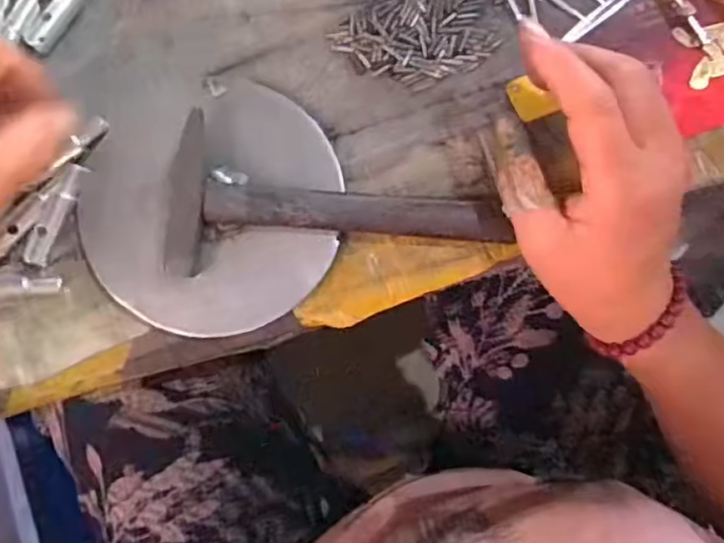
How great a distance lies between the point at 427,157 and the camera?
0.342 metres

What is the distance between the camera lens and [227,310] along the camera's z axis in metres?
0.332

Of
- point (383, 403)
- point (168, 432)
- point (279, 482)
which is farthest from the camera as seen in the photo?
point (383, 403)

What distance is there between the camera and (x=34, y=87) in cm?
29.7

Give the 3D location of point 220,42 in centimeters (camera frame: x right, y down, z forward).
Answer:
(-7.4, -12.2, 33.9)

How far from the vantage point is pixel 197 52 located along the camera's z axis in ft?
1.112

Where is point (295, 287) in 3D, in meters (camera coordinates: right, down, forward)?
(-0.033, 0.007, 0.334)

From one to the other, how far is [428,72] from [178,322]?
0.596 ft

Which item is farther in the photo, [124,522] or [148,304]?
[124,522]

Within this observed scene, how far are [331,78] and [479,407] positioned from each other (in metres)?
0.275

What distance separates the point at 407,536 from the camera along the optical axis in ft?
1.290

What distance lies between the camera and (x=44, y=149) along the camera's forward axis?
280 millimetres

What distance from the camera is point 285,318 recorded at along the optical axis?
13.29 inches

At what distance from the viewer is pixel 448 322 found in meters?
0.474

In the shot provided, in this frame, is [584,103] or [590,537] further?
[590,537]

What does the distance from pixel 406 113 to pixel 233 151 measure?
0.304 feet

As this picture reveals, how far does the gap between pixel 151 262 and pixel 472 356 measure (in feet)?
0.818

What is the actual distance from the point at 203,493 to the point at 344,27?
314 mm

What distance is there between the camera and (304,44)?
33.9cm

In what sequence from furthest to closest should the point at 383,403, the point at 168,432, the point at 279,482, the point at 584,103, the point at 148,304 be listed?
the point at 383,403 → the point at 279,482 → the point at 168,432 → the point at 148,304 → the point at 584,103

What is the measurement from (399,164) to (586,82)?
112 mm

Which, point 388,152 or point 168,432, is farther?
point 168,432

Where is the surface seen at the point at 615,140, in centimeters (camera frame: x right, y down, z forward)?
(10.8, -5.6, 26.5)
